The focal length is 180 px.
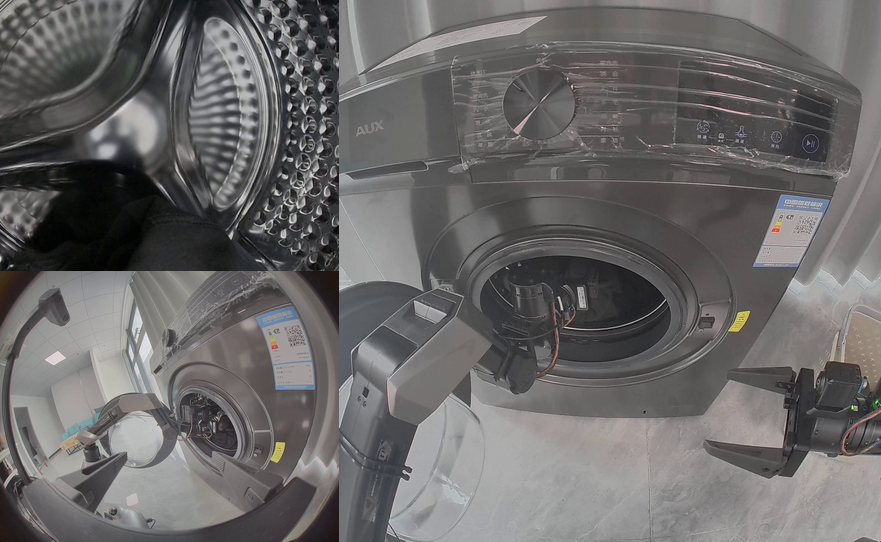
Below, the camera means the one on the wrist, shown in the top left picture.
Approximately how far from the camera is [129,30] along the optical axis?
0.199 m

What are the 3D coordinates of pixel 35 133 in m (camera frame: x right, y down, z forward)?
(-0.143, -0.009, 0.162)

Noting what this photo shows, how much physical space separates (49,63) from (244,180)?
34.2cm

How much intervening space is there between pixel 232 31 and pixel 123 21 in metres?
0.169

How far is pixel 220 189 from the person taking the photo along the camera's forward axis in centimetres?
29.7

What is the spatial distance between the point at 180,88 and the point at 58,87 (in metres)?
0.136

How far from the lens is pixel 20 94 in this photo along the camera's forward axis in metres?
0.168

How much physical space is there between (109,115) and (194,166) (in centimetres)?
12.9

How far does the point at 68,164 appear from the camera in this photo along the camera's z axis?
0.173 m

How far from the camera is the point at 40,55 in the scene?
0.597 ft

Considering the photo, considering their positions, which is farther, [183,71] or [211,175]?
[211,175]

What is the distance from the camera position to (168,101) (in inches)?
8.04

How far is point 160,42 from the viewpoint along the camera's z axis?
20.5cm

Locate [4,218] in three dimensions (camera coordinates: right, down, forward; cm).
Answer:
(-23.1, 11.2, 16.6)

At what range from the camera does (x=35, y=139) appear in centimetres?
16.2

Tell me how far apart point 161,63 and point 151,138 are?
0.270 feet

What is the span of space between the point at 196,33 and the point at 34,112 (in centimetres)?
22.3

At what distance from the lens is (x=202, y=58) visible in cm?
24.6

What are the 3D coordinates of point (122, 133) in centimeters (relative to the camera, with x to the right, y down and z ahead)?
(-4.8, -0.2, 18.4)

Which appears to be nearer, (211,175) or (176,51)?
(176,51)

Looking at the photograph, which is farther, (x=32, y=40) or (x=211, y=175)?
(x=211, y=175)
